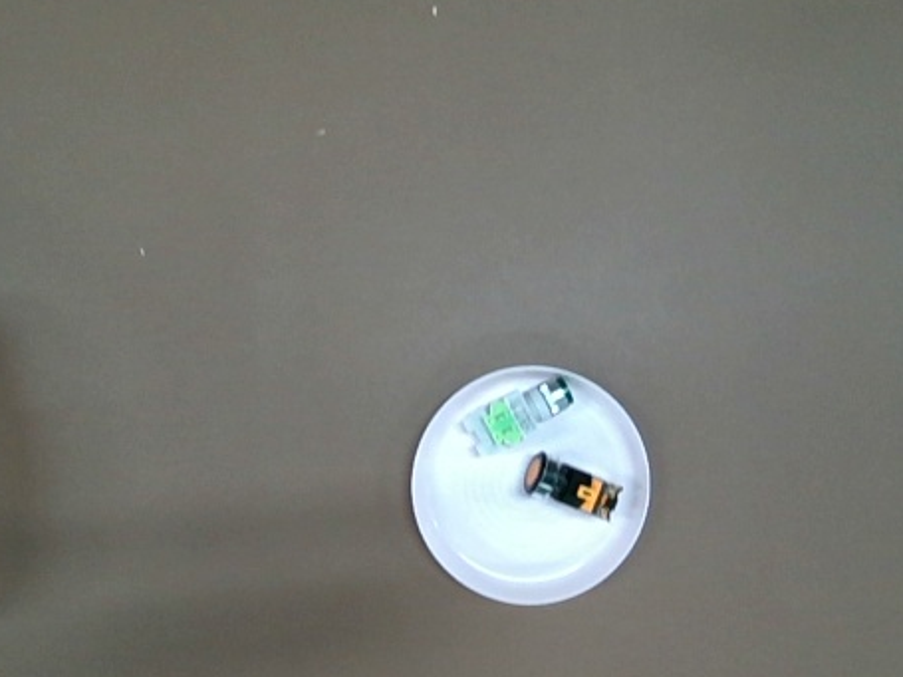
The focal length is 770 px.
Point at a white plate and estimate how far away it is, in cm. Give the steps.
Position in the image: (522, 550)
Endpoints: (446, 569), (614, 401)
Apparent size = √((614 − 446)² + (569 − 401)²) = 238 px
Actual size ≈ 18.5 cm
Distance = focal length × actual size ÷ apparent size = 770 × 18.5 ÷ 238 = 59.9 cm
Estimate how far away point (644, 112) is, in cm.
59.7
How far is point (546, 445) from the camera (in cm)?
60.5
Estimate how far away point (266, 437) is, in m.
0.603
